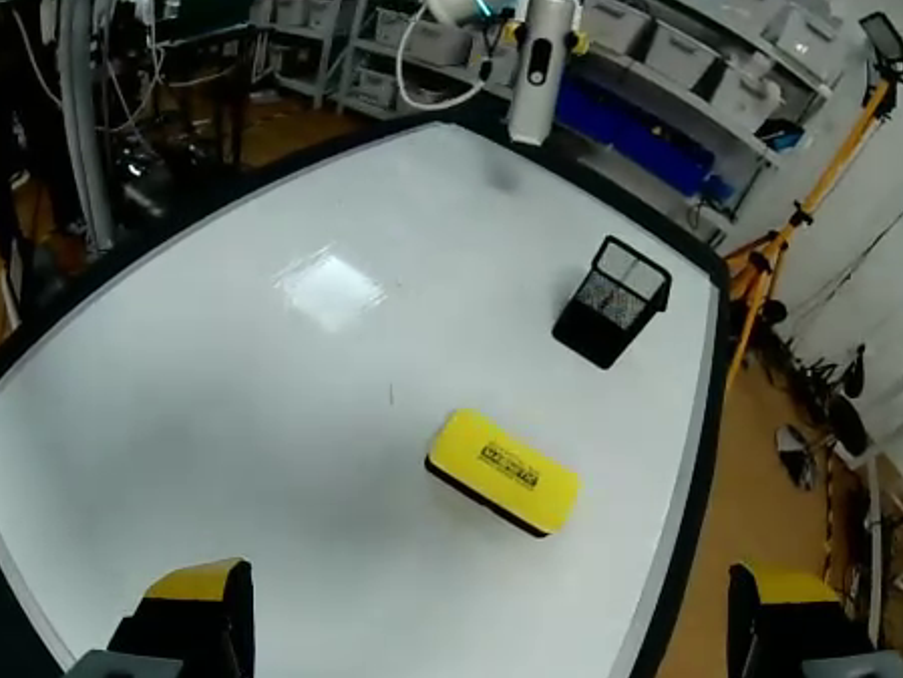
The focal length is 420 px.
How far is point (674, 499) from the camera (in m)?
0.358
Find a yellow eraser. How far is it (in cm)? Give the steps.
Position in the image: (483, 461)
Edges: (439, 433), (568, 514)
Apparent size = sqrt((568 - 439)^2 + (514 - 433)^2) = 152 px
Physical size ≈ 10.9 cm
Depth = focal length * physical size / apparent size = 420 * 10.9 / 152 = 30.1 cm
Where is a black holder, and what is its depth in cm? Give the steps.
Position in the image: (598, 320)
Edges: (580, 284), (644, 326)
Apparent size = sqrt((644 - 580)^2 + (326 - 284)^2) = 77 px
Physical size ≈ 7.1 cm
Depth = focal length * physical size / apparent size = 420 * 7.1 / 77 = 38.7 cm
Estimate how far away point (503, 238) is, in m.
0.505
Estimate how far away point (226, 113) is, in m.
1.610
